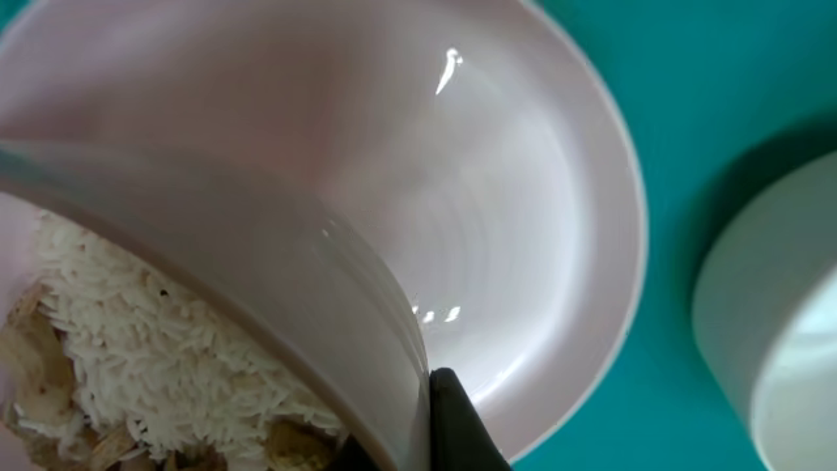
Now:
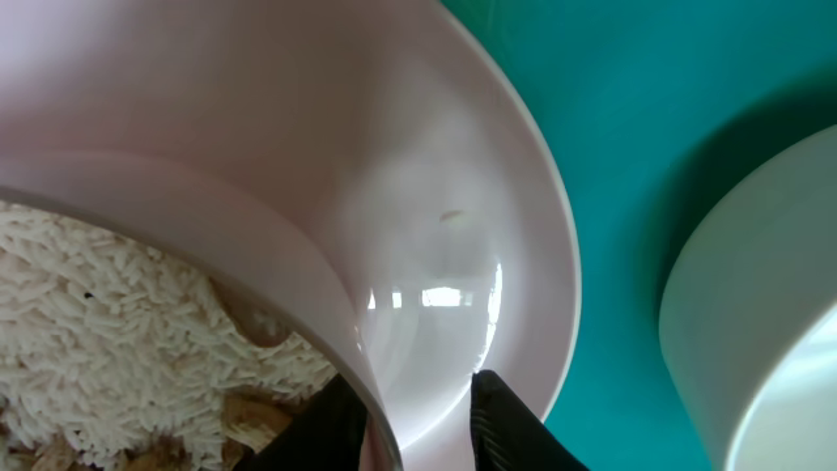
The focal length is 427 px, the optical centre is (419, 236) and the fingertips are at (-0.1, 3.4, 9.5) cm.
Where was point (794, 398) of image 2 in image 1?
[799, 383]
